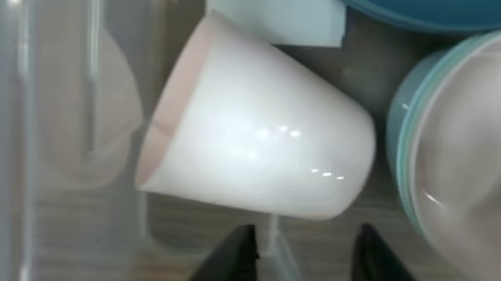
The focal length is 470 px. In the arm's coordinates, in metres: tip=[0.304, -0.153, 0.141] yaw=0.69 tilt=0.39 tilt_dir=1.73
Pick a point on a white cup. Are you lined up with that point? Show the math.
White cup: at (258, 146)
Where the gripper would land: (260, 144)
Offset right in the image ≈ -0.001 m
Offset up in the image ≈ -0.001 m
Image right, in the arm's axes = (cos(yaw), sin(yaw)) = (cos(0.69), sin(0.69)) = (0.771, 0.637)
Image up, in the arm's axes = (-sin(yaw), cos(yaw)) = (-0.637, 0.771)
Move = offset right * image right + offset up * image up = -0.001 * (0.771, 0.637) + (-0.001) * (-0.637, 0.771) = (0.000, -0.001) m
Target = tip + move = (0.304, -0.153) + (0.000, -0.001) = (0.304, -0.154) m
Length of the move = sqrt(0.000^2 + (-0.001)^2) = 0.001 m
Lined up (within 0.02 m)? 0.001 < 0.02, so yes
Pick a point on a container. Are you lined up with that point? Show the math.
Container: at (101, 245)
Where the gripper would land: (260, 144)
Offset right in the image ≈ -0.074 m
Offset up in the image ≈ -0.069 m
Image right, in the arm's axes = (cos(yaw), sin(yaw)) = (cos(0.69), sin(0.69)) = (0.771, 0.637)
Image up, in the arm's axes = (-sin(yaw), cos(yaw)) = (-0.637, 0.771)
Move = offset right * image right + offset up * image up = -0.074 * (0.771, 0.637) + (-0.069) * (-0.637, 0.771) = (-0.013, -0.100) m
Target = tip + move = (0.304, -0.153) + (-0.013, -0.100) = (0.291, -0.253) m
Length of the move = sqrt((-0.013)^2 + (-0.100)^2) = 0.101 m
Lined up (within 0.02 m)? 0.101 >= 0.02, so no
